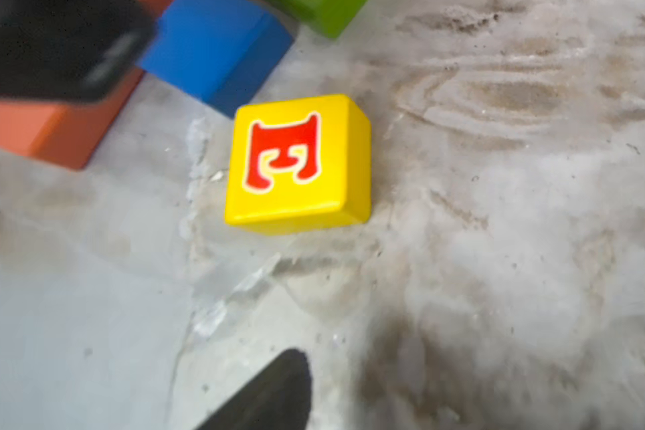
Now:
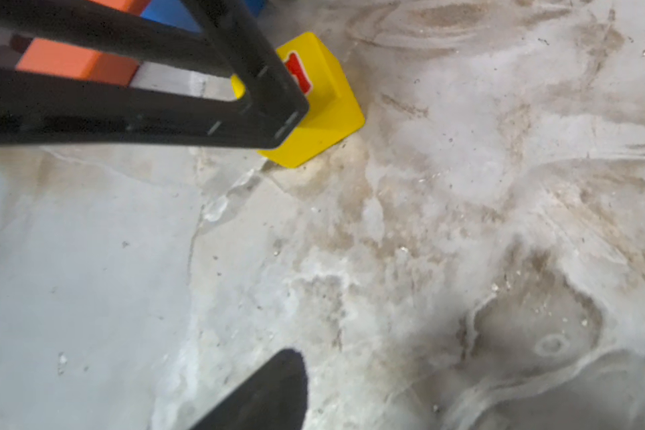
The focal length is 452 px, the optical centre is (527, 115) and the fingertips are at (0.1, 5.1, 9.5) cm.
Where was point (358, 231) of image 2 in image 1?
[392, 376]
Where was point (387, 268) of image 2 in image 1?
out of view
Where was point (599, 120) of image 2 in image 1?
out of view
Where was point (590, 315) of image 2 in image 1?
out of view
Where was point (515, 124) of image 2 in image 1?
[595, 256]
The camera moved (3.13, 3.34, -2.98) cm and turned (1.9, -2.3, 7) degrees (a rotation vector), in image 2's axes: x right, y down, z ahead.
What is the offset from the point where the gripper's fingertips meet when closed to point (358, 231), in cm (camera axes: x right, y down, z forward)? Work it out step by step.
Match in image 1: (392, 376)
Lens distortion: small
With the camera's turn undone = (392, 376) rotated by (-1.9, 2.3, -7) degrees = (443, 407)
Parallax in y = 407 - 231 = 176 px
Pixels from centre = 407 - 115 = 292 px
Depth = (focal length * move down - pixels from centre * move ahead) / parallax = (452 * 3.34 - 292 * (-2.98)) / 176 = (1509.68 - (-870.16)) / 176 = 2379.84 / 176 = 13.5 cm
Right of the camera ≈ -5.0 cm
Down from the camera ≈ 3.2 cm
Offset = (right, down, depth) - fingertips = (-5.0, 3.2, 13.5) - (0.1, 5.1, 9.5) = (-5.1, -1.9, 4.0) cm
Between the fingers? no
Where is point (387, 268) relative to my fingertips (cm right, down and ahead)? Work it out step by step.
Match in image 1: out of view, so can't triangulate
Estimated depth ≈ 13.5 cm
Right of the camera ≈ -4.2 cm
Down from the camera ≈ 4.3 cm
Offset = (right, down, depth) - fingertips = (-4.2, 4.3, 13.5) - (0.1, 5.1, 9.5) = (-4.3, -0.8, 4.0) cm
Between the fingers? no
